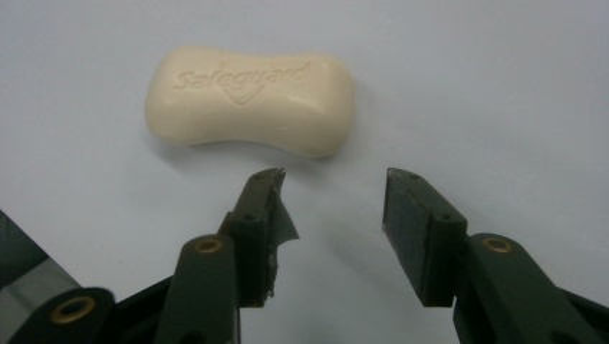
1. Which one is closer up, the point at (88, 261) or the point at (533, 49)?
The point at (88, 261).
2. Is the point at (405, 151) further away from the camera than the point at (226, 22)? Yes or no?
No.
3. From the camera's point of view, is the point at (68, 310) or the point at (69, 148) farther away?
The point at (69, 148).
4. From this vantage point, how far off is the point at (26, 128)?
17.1 centimeters.
